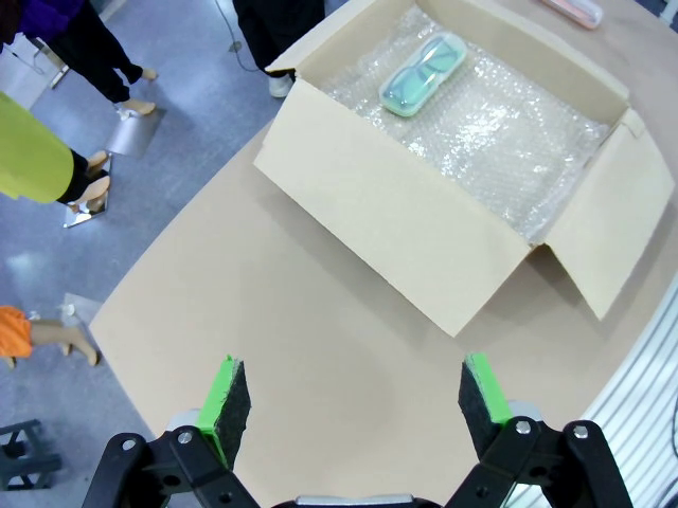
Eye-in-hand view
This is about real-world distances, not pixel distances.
the spot at column 108, row 199 / the spot at column 58, row 398 distance - 1.077 metres
distance the spot at column 21, row 378 to the spot at column 329, row 150 - 2.296 metres
sensor-to-spot at column 554, row 475 distance - 0.082 metres
